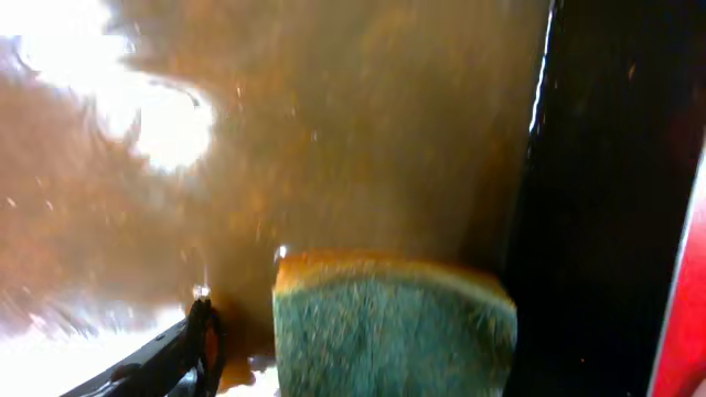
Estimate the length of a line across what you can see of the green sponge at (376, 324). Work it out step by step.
Physical size ~ 5.7 cm
Opposite edges: (274, 324), (516, 324)
Size in pixels = 516 - 274 = 242 px
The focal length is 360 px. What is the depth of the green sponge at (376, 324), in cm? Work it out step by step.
Distance from the camera = focal length * physical size / size in pixels = 360 * 5.7 / 242 = 8.5 cm
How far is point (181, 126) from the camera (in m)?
0.089
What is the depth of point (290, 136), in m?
0.092
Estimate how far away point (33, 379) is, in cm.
9.4
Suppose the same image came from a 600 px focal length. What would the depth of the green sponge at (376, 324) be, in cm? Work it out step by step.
Distance from the camera = focal length * physical size / size in pixels = 600 * 5.7 / 242 = 14.1 cm
